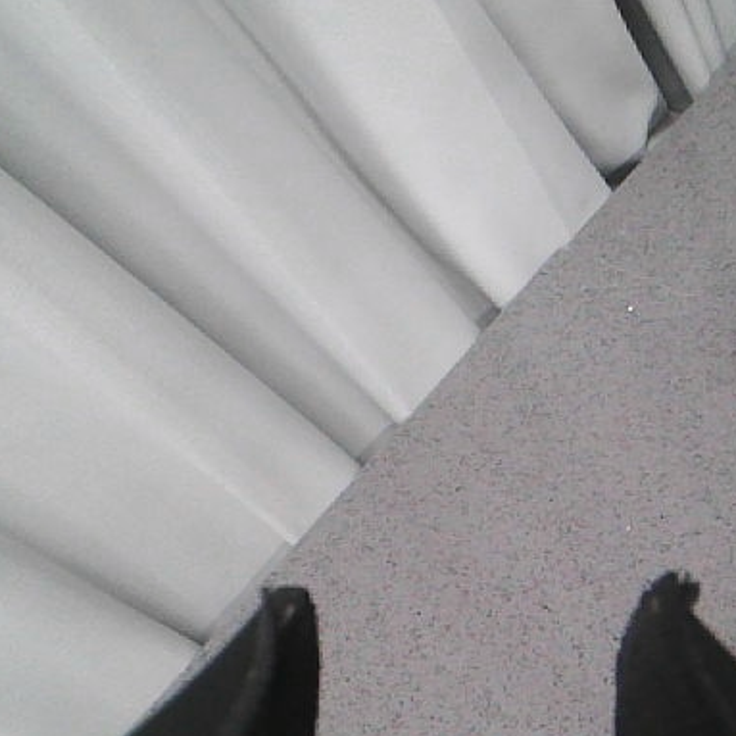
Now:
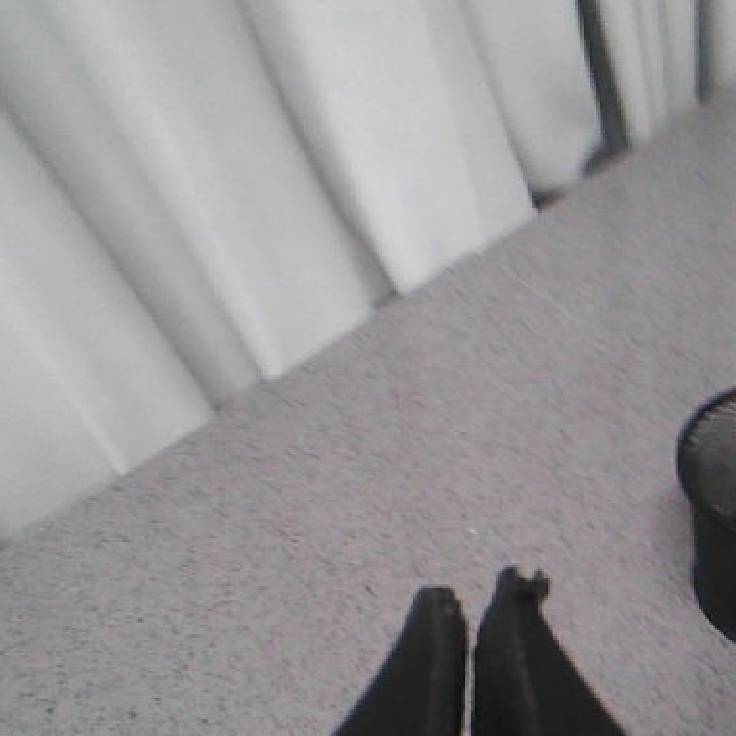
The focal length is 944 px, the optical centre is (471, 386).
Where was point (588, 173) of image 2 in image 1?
[652, 136]
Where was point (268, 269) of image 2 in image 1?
[373, 325]
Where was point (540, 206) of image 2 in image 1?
[613, 184]
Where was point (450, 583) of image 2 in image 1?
[621, 584]
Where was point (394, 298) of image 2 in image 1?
[495, 314]
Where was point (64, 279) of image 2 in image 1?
[200, 391]
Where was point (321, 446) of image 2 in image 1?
[465, 477]
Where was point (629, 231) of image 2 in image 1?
[708, 186]
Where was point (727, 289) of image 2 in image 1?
out of view
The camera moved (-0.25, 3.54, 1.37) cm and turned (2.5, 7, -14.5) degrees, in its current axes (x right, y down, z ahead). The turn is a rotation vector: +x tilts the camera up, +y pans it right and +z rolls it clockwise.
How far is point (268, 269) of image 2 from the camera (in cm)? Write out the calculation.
In image 1: (373, 325)
Lens distortion: small
Without the rotation = (373, 325) rotated by (-2.5, -7, 14.5) degrees = (270, 327)
Shift in y = 327 − 269 = 58 px
Pixels from centre = 327 − 386 = -59 px
Depth = (focal length × move down − pixels from centre × move ahead) / shift = (944 × 3.54 − (-59) × 1.37) / 58 = (3341.76 − (-80.83)) / 58 = 3422.59 / 58 = 59.0 cm
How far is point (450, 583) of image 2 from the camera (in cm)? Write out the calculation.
In image 1: (621, 584)
Lens distortion: small
Without the rotation = (621, 584) rotated by (-2.5, -7, 14.5) degrees = (447, 642)
Shift in y = 642 − 583 = 59 px
Pixels from centre = 642 − 386 = 256 px
Depth = (focal length × move down − pixels from centre × move ahead) / shift = (944 × 3.54 − 256 × 1.37) / 59 = (3341.76 − 350.72) / 59 = 2991.04 / 59 = 50.7 cm
